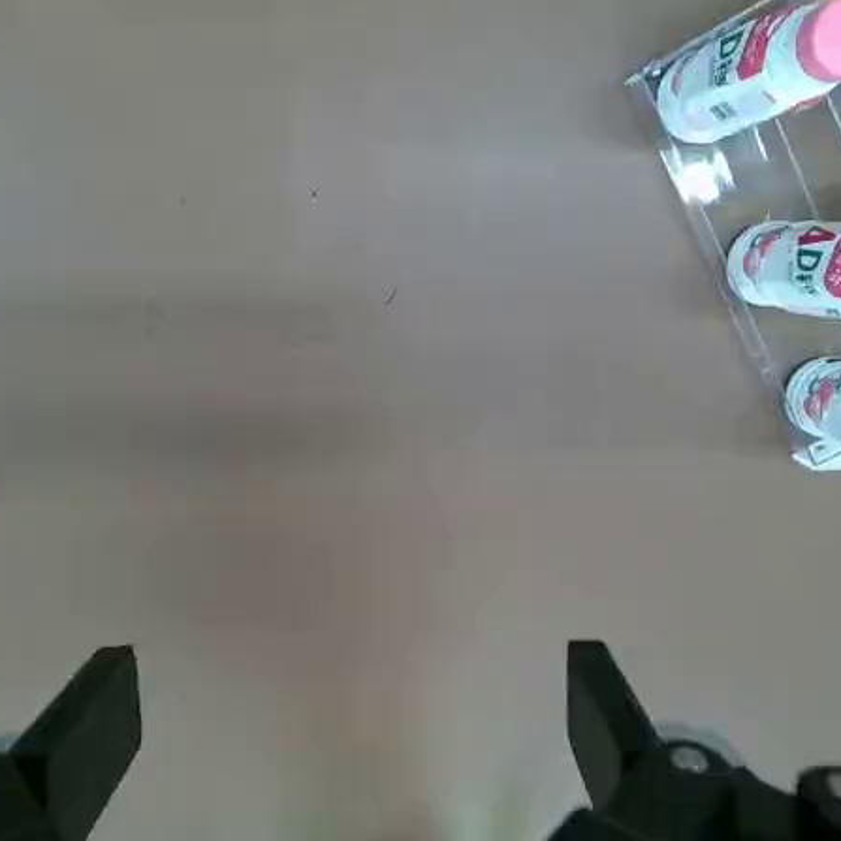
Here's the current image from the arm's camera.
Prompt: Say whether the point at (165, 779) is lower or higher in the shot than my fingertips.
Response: In the shot, the point at (165, 779) appears lower than the fingertips.

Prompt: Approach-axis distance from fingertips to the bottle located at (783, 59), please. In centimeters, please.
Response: Approximately 25.6 centimeters.

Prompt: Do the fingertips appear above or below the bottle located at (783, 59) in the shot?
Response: The fingertips appear below the bottle located at (783, 59) in the shot.

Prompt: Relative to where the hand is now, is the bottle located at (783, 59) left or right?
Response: Hmm, right.

